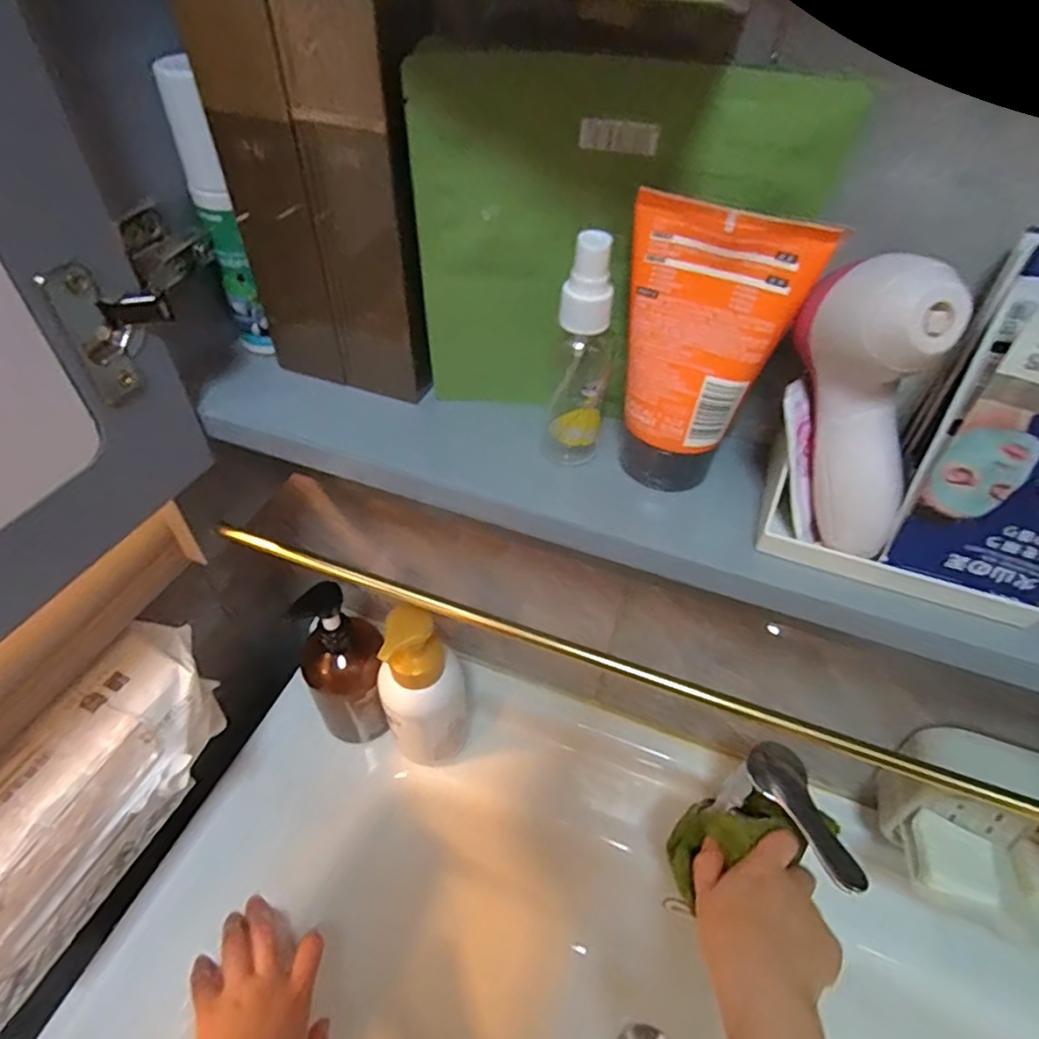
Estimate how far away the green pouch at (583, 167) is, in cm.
28.1
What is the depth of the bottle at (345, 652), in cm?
57.0
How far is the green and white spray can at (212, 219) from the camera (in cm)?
33.4
